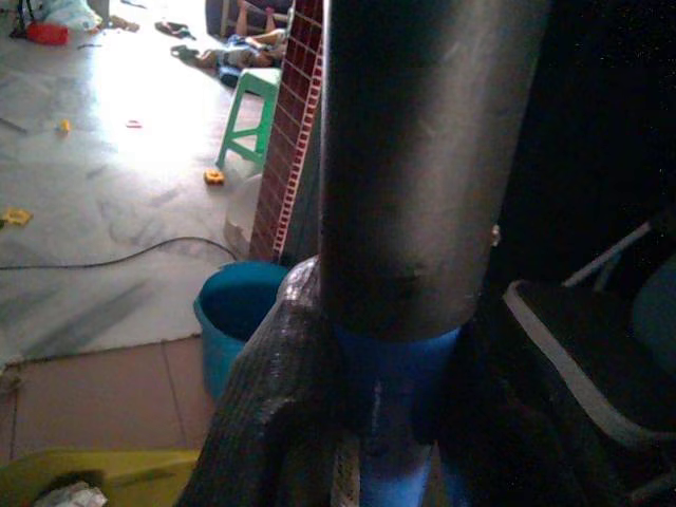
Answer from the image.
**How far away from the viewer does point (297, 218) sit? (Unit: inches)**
40.2 in

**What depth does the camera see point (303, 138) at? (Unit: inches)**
36.5 in

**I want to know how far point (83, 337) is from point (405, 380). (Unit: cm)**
113.3 cm

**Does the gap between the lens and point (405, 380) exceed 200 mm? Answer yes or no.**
No

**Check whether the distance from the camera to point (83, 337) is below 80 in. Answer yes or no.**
Yes

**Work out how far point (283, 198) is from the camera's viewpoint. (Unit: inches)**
40.0 in

